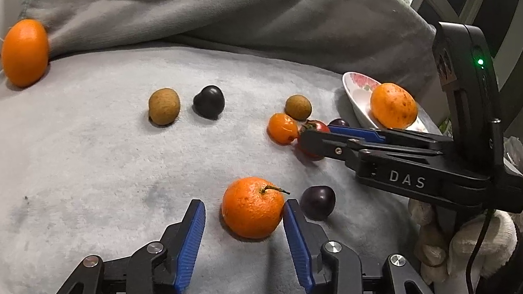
**Question:** A guess about which side of the larger orange at 392,105 the cherry tomato at 281,127 is on turned out incorrect. Which side was guessed, left or right?
**Answer:** right

**Question:** Which of the small orange fruit at 251,208 or the larger orange at 392,105 would a right-to-left scan of the image pass over first?
**Answer:** the larger orange

**Question:** To describe the larger orange at 392,105 compared to the cherry tomato at 281,127 in real life, which word is accurate, smaller or bigger?
**Answer:** bigger

**Question:** If you need the longer item, which of the larger orange at 392,105 or the cherry tomato at 281,127 should you not choose?
**Answer:** the cherry tomato

